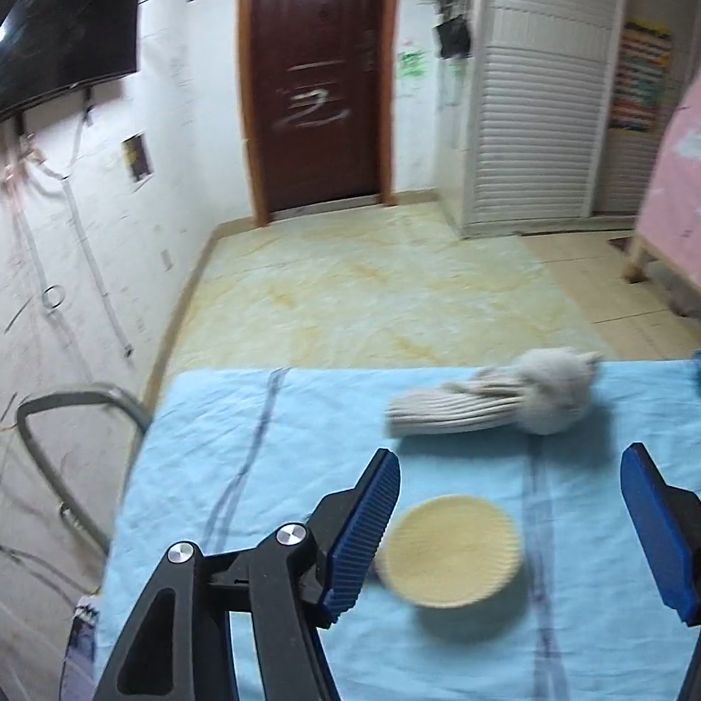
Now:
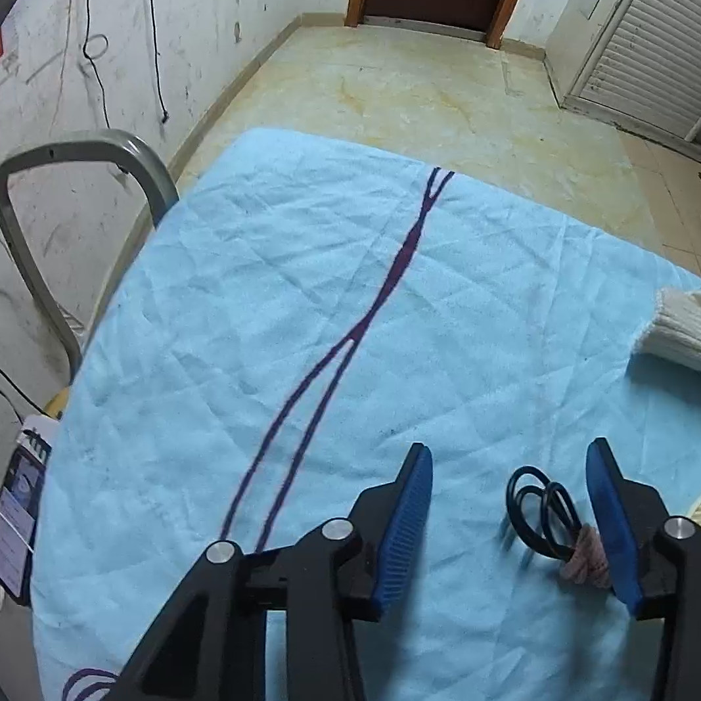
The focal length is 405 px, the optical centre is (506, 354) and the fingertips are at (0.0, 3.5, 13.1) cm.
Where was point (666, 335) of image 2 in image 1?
[399, 421]
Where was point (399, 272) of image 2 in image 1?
[260, 436]
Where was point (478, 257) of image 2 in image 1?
[299, 414]
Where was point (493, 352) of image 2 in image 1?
[310, 462]
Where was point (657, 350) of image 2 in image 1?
[408, 431]
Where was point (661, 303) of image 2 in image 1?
[391, 403]
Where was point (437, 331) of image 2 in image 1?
[281, 459]
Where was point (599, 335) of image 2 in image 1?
[371, 436]
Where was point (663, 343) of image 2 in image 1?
[404, 426]
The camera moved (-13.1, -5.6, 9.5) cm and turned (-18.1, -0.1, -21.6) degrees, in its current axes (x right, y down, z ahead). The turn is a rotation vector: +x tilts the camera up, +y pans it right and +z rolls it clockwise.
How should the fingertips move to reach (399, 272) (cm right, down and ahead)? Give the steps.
In image 1: (260, 436)
Lens distortion: too large to triangulate
Depth ≈ 15.1 cm
Right of the camera ≈ -4.2 cm
Down from the camera ≈ -3.2 cm
Offset = (right, down, depth) - fingertips = (-4.2, -3.2, 15.1) - (0.0, 3.5, 13.1) = (-4.2, -6.7, 2.0) cm
Between the fingers? no
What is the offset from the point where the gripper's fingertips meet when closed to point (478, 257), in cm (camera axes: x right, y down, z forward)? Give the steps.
In image 1: (299, 414)
Lens distortion: too large to triangulate
Depth ≈ 16.6 cm
Right of the camera = (x - centre x) × depth / focal length = (478 - 506) × 16.6 / 405 = -1.1 cm
Down from the camera = (y - centre y) × depth / focal length = (257 - 354) × 16.6 / 405 = -4.0 cm
Offset = (right, down, depth) - fingertips = (-1.1, -4.0, 16.6) - (0.0, 3.5, 13.1) = (-1.1, -7.5, 3.5) cm
Between the fingers? no
